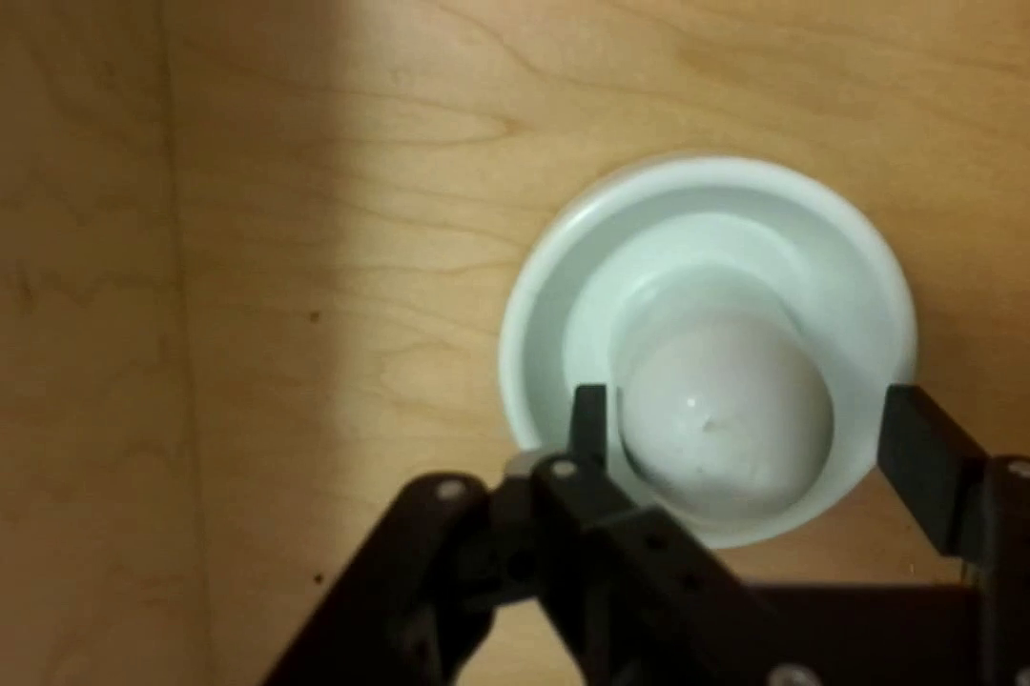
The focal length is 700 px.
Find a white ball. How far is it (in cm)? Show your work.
Location: (727, 417)
Edge pixels: (637, 469), (820, 374)
Apparent size = √((820 − 637)² + (469 − 374)²) = 206 px
Physical size ≈ 4.0 cm
Depth = focal length × physical size ÷ apparent size = 700 × 4.0 ÷ 206 = 13.6 cm
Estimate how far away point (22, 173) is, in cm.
12.7
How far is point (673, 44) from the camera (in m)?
0.16
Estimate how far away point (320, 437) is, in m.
0.20
